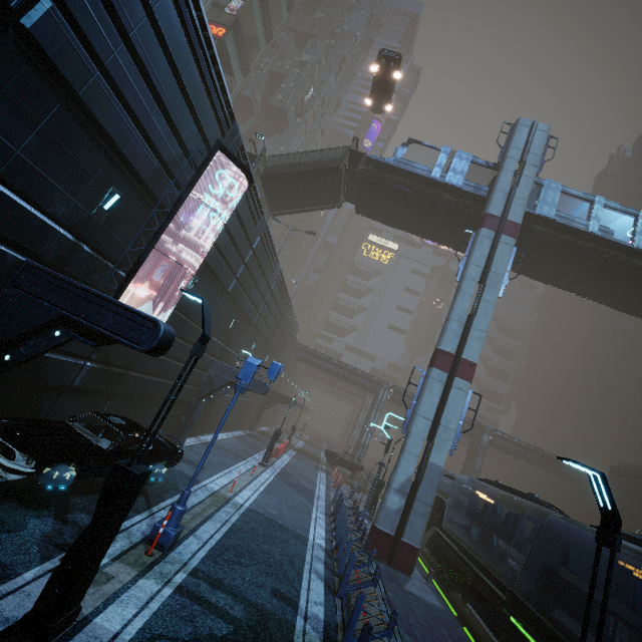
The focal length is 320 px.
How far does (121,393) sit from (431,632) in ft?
43.8

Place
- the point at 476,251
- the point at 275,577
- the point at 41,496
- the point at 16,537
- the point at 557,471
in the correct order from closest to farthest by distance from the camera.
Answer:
the point at 16,537 → the point at 41,496 → the point at 275,577 → the point at 476,251 → the point at 557,471

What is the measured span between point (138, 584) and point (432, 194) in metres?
23.1

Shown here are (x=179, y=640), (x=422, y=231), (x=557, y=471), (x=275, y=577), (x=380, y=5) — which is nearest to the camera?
(x=179, y=640)

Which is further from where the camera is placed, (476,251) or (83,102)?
(476,251)

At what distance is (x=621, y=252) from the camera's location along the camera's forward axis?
1969 centimetres

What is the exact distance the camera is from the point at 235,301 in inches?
722

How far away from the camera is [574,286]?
75.9ft

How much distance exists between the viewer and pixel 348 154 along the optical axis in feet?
72.8

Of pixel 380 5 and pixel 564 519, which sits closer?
pixel 564 519

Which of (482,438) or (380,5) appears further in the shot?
(380,5)

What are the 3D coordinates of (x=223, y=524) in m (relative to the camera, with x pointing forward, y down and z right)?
(10.91, 6.90, -3.32)

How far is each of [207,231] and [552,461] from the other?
4764cm

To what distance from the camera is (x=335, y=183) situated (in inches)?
944

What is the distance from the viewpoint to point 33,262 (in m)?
6.90

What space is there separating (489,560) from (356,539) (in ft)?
16.0

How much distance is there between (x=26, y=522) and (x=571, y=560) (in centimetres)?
1404

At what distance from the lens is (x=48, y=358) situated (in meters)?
8.44

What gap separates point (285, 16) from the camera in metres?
40.3

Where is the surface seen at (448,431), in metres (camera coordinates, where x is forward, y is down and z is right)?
(15.61, 5.39, 6.22)

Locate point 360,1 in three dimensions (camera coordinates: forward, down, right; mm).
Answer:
(58562, -58288, 7229)

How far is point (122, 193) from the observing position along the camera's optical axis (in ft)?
28.9

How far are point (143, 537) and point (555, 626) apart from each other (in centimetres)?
1144
